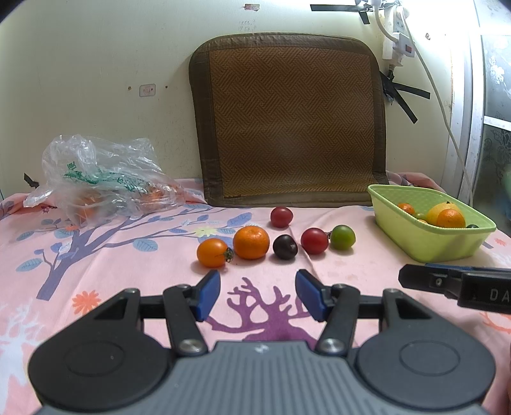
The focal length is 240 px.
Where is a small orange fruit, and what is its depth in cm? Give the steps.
Position in the image: (251, 241)
Edge pixels: (233, 242), (269, 242)
Size in pixels = 269 - 233 = 36 px
True size ≈ 3.8 cm
Distance from the camera = focal length · true size / size in pixels = 240 · 3.8 / 36 = 25.3 cm
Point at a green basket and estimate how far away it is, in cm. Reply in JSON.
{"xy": [426, 242], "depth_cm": 21.9}
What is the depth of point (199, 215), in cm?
36.3
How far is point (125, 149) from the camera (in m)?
0.357
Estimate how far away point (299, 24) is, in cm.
35.2
